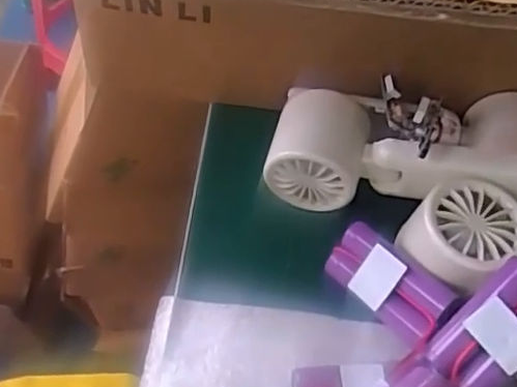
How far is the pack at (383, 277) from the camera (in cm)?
32.4
